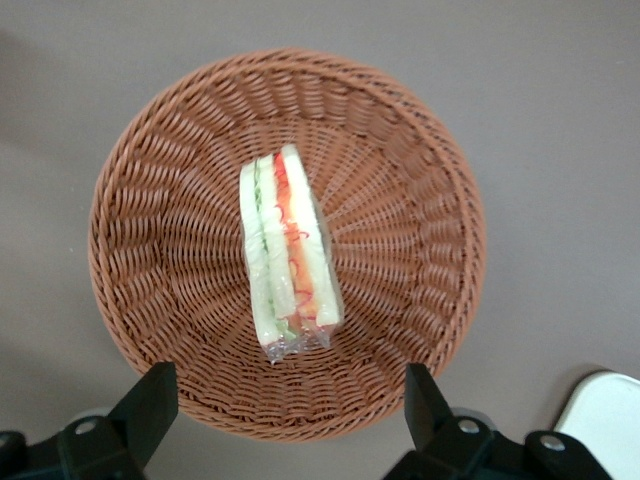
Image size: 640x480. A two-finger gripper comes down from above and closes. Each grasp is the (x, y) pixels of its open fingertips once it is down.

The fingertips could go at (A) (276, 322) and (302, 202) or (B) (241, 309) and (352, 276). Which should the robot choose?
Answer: B

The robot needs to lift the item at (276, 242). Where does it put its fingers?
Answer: [[233, 288], [345, 238]]

